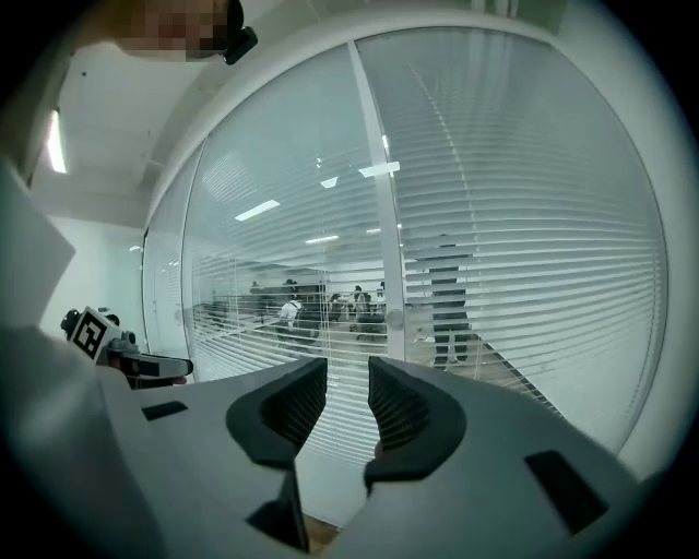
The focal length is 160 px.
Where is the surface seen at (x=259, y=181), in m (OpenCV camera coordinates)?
(-0.303, -0.326, 0.479)

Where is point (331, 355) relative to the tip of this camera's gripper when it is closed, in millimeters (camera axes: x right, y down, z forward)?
(-33, 137, 268)

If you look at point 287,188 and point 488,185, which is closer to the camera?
point 488,185

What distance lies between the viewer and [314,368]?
0.091 m

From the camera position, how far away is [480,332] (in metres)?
0.256

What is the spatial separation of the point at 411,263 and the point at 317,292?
0.224 meters

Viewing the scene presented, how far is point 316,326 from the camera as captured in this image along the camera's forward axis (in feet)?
1.280

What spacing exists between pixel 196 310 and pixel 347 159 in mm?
926

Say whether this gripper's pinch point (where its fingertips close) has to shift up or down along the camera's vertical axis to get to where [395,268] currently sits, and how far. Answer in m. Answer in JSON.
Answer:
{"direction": "up", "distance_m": 0.070}

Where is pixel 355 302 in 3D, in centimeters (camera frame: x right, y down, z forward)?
(1.7, 5.8, 35.9)

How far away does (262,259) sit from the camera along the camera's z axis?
0.455 metres

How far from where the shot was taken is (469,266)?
0.886ft

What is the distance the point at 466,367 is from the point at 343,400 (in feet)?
0.963

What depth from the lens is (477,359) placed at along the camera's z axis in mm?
251

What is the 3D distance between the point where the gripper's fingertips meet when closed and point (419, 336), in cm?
24.8

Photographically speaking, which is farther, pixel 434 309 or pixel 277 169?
pixel 277 169

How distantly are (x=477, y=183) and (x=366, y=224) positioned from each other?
0.255 metres

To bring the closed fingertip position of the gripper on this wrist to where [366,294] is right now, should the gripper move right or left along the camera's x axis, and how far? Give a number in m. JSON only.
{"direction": "right", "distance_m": 0.047}

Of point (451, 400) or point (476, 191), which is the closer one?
point (451, 400)

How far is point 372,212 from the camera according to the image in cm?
34.1

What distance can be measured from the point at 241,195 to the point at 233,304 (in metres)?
0.396

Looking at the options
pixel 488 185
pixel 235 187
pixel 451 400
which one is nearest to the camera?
pixel 451 400

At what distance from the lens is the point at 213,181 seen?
626 mm

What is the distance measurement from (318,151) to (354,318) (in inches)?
18.05

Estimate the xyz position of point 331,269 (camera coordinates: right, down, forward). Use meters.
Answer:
(-0.039, -0.018, 0.381)

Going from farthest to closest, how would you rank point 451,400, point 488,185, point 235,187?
point 235,187
point 488,185
point 451,400

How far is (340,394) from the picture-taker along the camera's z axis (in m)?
0.360
